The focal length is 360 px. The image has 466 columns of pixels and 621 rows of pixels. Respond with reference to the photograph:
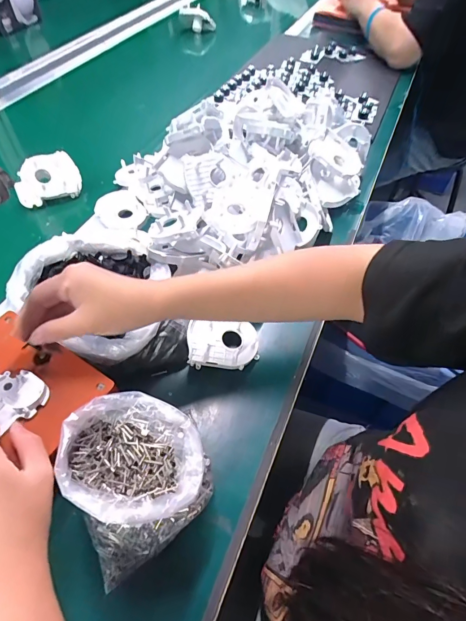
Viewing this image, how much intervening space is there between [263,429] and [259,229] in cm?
22.7

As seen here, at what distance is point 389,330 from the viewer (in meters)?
0.319

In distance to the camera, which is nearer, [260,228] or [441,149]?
[260,228]

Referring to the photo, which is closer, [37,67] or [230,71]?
[37,67]

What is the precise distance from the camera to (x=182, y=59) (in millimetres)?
1076

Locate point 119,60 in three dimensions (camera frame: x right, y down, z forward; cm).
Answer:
(-32.2, -70.6, 104.3)

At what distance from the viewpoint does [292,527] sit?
1.166 ft

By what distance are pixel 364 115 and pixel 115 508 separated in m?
0.813

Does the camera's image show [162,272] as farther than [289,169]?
No

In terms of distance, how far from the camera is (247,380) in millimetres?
404

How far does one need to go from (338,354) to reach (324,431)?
15.8 centimetres

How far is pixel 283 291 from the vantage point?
345 mm

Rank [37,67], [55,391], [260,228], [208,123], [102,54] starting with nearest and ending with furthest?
[55,391]
[260,228]
[208,123]
[37,67]
[102,54]

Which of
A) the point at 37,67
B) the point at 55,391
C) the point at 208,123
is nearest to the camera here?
the point at 55,391

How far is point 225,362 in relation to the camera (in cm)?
39.7

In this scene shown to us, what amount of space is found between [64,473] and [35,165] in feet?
1.606

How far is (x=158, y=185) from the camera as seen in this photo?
1.901 ft

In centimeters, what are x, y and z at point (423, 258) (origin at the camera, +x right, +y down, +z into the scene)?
(15.5, -4.1, 29.8)

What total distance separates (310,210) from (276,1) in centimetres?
164.8

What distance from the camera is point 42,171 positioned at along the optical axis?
0.576 meters

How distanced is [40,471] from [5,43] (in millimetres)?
1201

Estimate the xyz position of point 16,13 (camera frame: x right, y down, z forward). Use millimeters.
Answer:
(-586, -801, 994)

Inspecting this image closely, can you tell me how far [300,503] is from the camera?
14.32 inches
